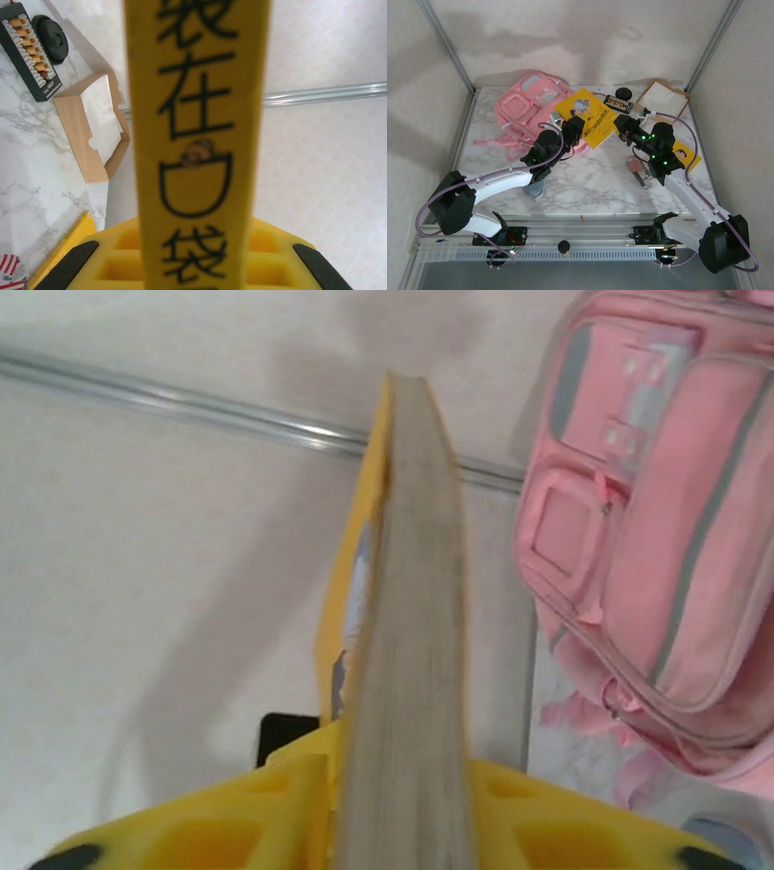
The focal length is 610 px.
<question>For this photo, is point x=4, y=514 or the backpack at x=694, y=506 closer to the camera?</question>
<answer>The backpack at x=694, y=506</answer>
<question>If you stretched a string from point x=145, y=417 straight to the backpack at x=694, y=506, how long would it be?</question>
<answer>Roughly 729 millimetres</answer>
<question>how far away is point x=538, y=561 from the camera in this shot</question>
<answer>Roughly 622 millimetres</answer>
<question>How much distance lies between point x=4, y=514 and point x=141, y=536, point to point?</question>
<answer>Roughly 167 millimetres</answer>
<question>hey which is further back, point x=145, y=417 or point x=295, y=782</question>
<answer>Point x=145, y=417</answer>
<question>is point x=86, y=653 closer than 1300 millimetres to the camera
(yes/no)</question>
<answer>Yes</answer>
